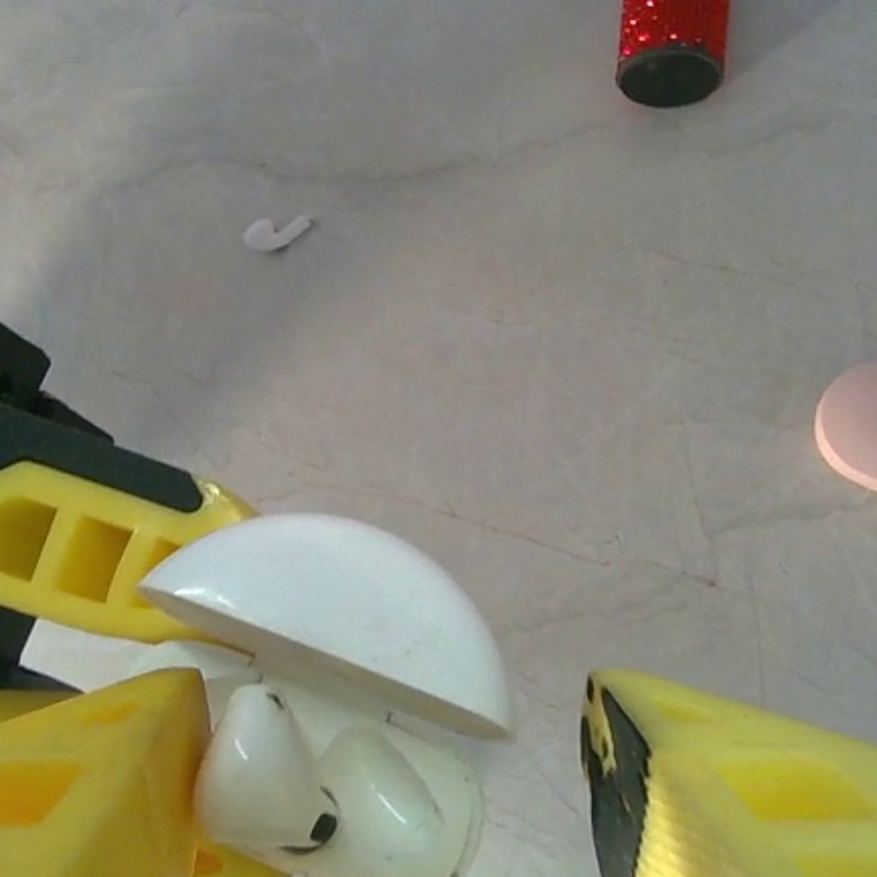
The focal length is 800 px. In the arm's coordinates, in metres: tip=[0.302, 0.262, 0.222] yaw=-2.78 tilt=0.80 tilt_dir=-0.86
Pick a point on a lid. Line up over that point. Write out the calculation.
Lid: at (319, 592)
Spot straight below the gripper: (396, 712)
Offset right in the picture ≈ -0.005 m
Offset up in the picture ≈ 0.013 m
Picture right, in the arm's axes = (cos(yaw), sin(yaw)) = (cos(-2.78), sin(-2.78)) = (-0.935, -0.354)
Picture up, in the arm's axes = (-sin(yaw), cos(yaw)) = (0.354, -0.935)
Move = offset right × picture right + offset up × picture up = -0.005 × (-0.935, -0.354) + 0.013 × (0.354, -0.935) = (0.009, -0.010) m
Target = tip + move = (0.302, 0.262) + (0.009, -0.010) = (0.311, 0.252) m
Distance to move = √(0.009² + (-0.010)²) = 0.013 m
Lined up to begin with (within 0.02 m)? 0.013 < 0.02, so yes
